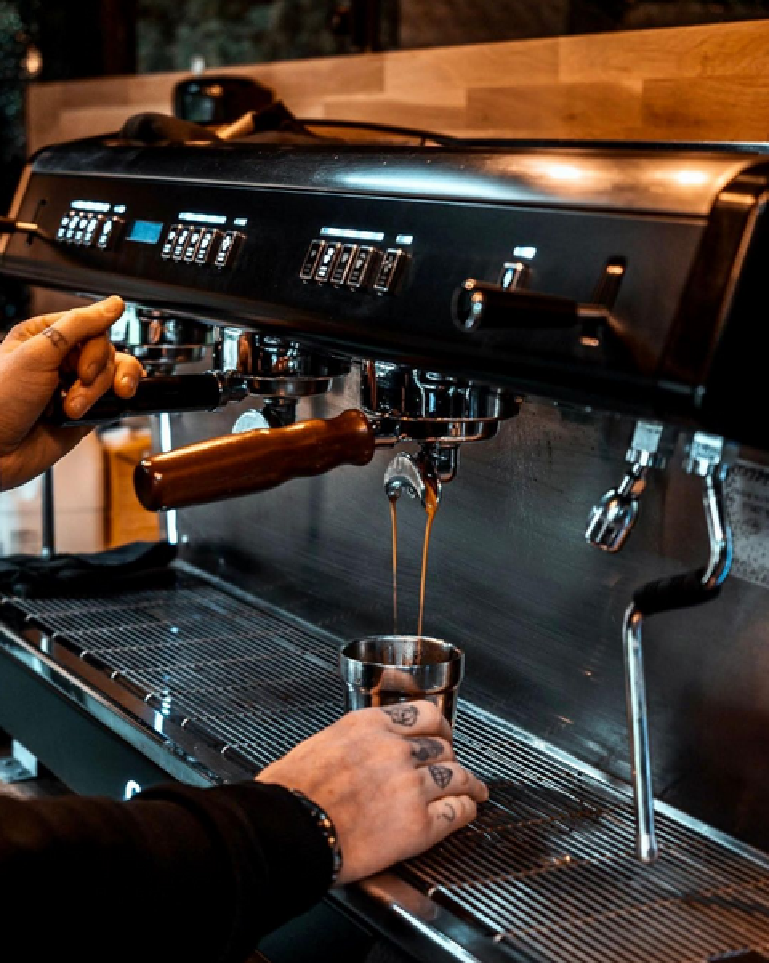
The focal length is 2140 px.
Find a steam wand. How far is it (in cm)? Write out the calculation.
Pixel: (665, 601)
Endpoints: (640, 858), (716, 438)
Size in the image = sqrt((716 - 640)**2 + (858 - 438)**2) = 427 px
Actual size ~ 20.7 cm
Distance = focal length * actual size / size in the image = 2140 * 20.7 / 427 = 103.7 cm
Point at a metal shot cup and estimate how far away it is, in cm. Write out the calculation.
Pixel: (401, 672)
Endpoints: (340, 668), (463, 673)
Size in the image = sqrt((463 - 340)**2 + (673 - 668)**2) = 123 px
Actual size ~ 6.9 cm
Distance = focal length * actual size / size in the image = 2140 * 6.9 / 123 = 120.0 cm
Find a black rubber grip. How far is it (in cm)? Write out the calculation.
Pixel: (148, 399)
Endpoints: (47, 417), (220, 386)
Size in the image = sqrt((220 - 47)**2 + (417 - 386)**2) = 176 px
Actual size ~ 10.0 cm
Distance = focal length * actual size / size in the image = 2140 * 10.0 / 176 = 121.6 cm
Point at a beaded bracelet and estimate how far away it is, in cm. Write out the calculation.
Pixel: (324, 830)
Endpoints: (297, 789), (338, 877)
Size in the image = sqrt((338 - 297)**2 + (877 - 789)**2) = 97 px
Actual size ~ 4.9 cm
Distance = focal length * actual size / size in the image = 2140 * 4.9 / 97 = 108.1 cm
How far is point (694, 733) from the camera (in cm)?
117.7
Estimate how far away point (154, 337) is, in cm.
147.4
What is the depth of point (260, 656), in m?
1.450
